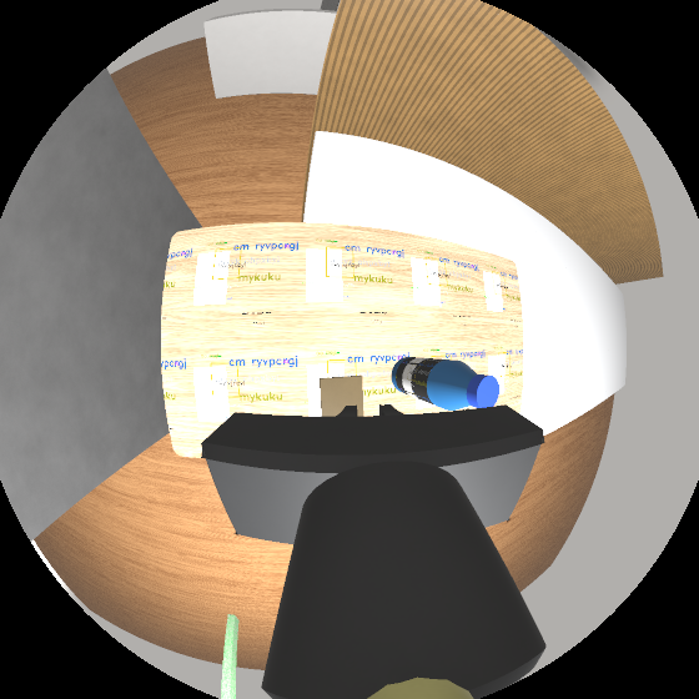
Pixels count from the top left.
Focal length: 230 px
Question: At what distance from the camera does the tile @ x=341, y=395 appear? Answer in meters. A rough figure will do.
Answer: About 0.29 m.

Question: For this image, is the bottle @ x=444, y=383 less than 0.14 m away from the camera? (yes/no)
Answer: No.

Question: From the camera's point of view, which is nearer: pixel x=548, y=348 or pixel x=425, y=256?
Answer: That would be pixel x=425, y=256.

Question: What's the camera depth reading for pixel x=300, y=190? Answer in meters. A rough figure will do.
Answer: Roughly 0.86 m.

Question: Camera-to-pixel x=368, y=232 range? Answer in meters. A rough figure will do.
Answer: Looks like 0.31 m.

Question: What distance is there between the bottle @ x=444, y=383 and pixel x=155, y=250? Answer in meters. A rough figure will do.
Answer: Roughly 0.62 m.

